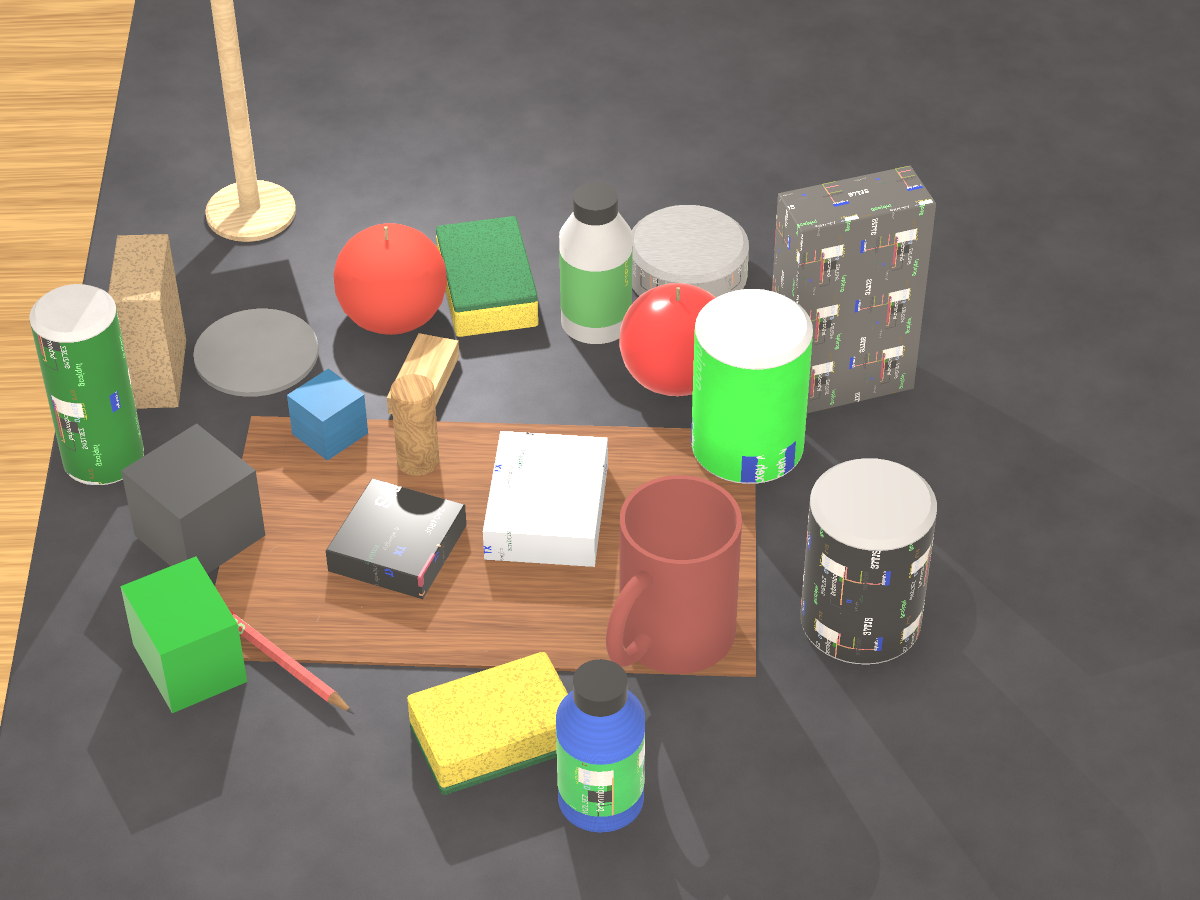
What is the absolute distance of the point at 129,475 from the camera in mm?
1477

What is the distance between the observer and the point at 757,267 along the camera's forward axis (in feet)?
5.605

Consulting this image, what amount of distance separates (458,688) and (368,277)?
0.341 meters

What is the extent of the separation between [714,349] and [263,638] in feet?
1.078

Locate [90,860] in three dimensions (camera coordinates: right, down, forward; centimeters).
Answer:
(-28.7, 23.1, 134.8)

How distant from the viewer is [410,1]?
194.5 centimetres

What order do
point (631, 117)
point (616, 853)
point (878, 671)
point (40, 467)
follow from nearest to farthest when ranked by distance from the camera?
1. point (616, 853)
2. point (878, 671)
3. point (631, 117)
4. point (40, 467)

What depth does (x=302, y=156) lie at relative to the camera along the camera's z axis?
5.910 feet

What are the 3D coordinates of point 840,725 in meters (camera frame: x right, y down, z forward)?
(0.142, 0.163, 1.414)

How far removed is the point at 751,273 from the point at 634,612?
372 mm

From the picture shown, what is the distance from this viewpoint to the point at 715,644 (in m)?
1.431

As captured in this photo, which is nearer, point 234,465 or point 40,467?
point 234,465

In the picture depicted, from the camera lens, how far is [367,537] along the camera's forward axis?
1492mm

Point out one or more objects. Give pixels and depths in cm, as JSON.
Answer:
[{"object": "can", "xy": [867, 560], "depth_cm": 137.7}, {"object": "bottle", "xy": [600, 749], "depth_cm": 130.8}]

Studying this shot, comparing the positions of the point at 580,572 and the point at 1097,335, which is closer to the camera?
the point at 580,572

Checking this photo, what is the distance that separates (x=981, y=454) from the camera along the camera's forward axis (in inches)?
61.97

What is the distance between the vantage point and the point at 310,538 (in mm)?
1520

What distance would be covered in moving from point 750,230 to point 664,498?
1.210 feet
